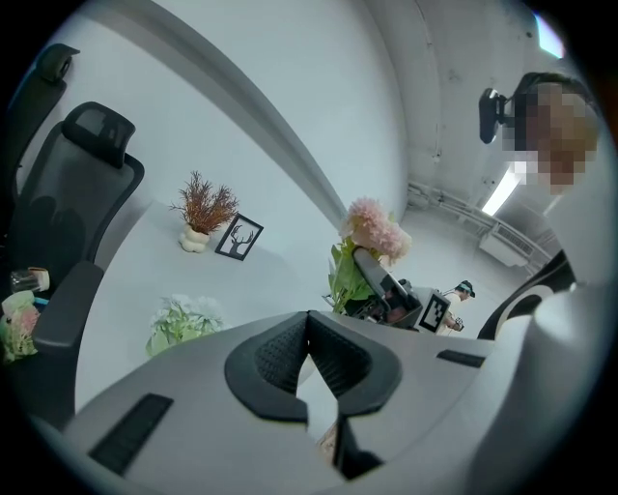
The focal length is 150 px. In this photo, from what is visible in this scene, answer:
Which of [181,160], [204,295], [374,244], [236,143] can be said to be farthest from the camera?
[236,143]

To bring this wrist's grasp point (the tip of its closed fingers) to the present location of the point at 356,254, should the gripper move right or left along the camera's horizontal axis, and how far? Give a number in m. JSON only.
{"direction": "right", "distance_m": 0.064}

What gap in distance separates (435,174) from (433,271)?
1816mm

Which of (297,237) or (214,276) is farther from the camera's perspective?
(297,237)

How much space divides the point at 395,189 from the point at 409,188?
77.0 cm

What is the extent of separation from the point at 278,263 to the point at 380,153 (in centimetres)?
154.9

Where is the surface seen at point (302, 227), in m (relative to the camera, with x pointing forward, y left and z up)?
(1.316, 0.039, 0.158)

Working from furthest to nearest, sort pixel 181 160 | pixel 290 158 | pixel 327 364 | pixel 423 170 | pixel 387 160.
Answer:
pixel 423 170
pixel 387 160
pixel 290 158
pixel 181 160
pixel 327 364

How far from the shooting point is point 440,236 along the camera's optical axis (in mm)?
2421

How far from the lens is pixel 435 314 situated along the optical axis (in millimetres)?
162

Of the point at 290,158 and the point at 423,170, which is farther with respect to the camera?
the point at 423,170

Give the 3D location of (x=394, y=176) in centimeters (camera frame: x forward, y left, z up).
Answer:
(180.0, -125.5, 98.6)

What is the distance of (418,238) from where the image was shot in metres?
2.677

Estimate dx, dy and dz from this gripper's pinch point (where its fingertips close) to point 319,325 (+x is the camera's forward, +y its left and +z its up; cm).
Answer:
(-2.1, 0.0, 0.0)

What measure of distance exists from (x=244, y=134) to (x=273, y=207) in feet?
1.667

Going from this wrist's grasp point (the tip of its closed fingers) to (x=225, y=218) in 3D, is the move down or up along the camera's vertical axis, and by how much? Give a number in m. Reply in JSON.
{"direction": "up", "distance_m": 0.154}

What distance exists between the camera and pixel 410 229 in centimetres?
281.1

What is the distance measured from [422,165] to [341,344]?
9.409ft

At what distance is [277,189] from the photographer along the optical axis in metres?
0.980

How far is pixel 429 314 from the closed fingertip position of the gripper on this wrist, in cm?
18.3

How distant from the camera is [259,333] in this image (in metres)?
0.073

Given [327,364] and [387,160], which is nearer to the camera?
[327,364]

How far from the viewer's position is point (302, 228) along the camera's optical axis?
4.342 feet

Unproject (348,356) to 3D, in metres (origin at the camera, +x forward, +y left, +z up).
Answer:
(0.065, -0.022, -0.059)

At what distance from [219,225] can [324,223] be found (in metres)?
1.145

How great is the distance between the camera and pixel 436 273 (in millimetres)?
2301

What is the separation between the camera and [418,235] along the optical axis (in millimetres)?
2693
